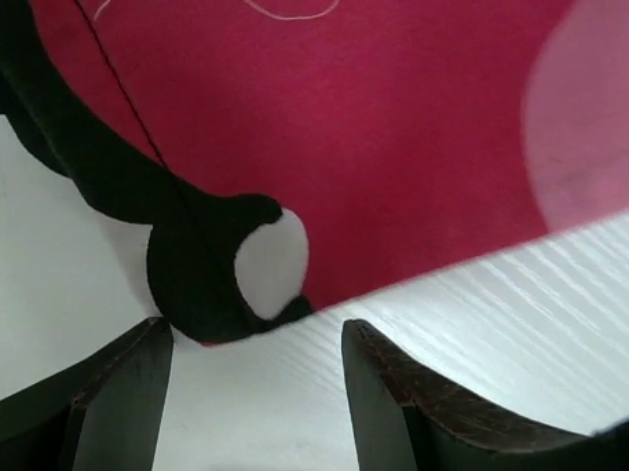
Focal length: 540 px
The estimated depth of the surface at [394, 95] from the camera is 138 mm.
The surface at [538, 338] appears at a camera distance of 156 mm.
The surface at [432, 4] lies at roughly 131 mm from the camera.
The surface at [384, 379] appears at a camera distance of 96 mm.
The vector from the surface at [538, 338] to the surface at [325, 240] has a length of 67 mm.
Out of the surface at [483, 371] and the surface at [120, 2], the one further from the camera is the surface at [483, 371].
